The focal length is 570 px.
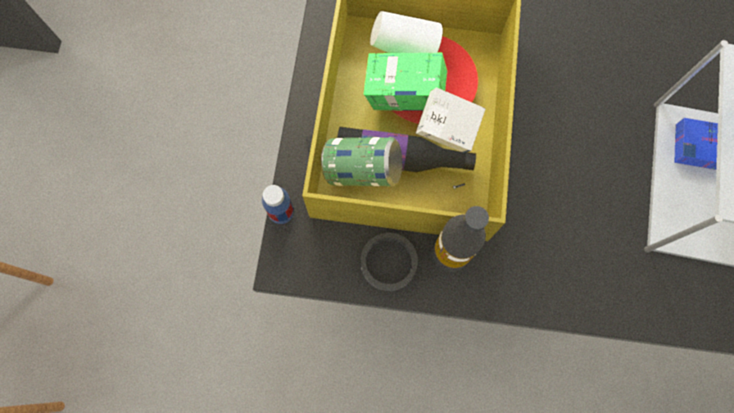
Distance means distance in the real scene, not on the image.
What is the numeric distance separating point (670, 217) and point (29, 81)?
2.02 metres

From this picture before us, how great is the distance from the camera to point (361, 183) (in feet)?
2.86

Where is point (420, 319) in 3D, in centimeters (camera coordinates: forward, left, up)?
(176.5, -16.5, -34.7)

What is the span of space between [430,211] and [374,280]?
0.15 m

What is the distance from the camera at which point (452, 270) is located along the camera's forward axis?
925 millimetres

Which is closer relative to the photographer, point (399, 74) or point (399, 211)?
point (399, 211)

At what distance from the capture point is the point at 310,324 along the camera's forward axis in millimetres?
1757

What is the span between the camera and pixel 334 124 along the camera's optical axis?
100.6 cm

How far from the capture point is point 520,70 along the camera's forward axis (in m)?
1.04

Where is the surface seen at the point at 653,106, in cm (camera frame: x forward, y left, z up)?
(102.4, -51.2, 18.0)

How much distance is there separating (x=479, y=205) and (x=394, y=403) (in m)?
0.94

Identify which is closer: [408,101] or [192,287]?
[408,101]

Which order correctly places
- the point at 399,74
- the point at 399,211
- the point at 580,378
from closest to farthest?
the point at 399,211, the point at 399,74, the point at 580,378

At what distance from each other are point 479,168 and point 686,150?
0.34 meters

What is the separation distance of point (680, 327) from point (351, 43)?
0.73 meters

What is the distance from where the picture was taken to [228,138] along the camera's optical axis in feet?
6.33

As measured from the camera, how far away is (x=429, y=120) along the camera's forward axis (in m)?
0.87

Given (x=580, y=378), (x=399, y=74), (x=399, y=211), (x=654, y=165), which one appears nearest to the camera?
(x=399, y=211)

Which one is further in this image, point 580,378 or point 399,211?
point 580,378

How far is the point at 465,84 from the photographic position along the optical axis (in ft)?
3.33

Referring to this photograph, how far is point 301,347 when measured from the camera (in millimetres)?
1739

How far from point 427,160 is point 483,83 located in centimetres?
20.8

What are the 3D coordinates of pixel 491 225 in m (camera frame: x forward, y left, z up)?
(0.861, -0.187, -0.029)
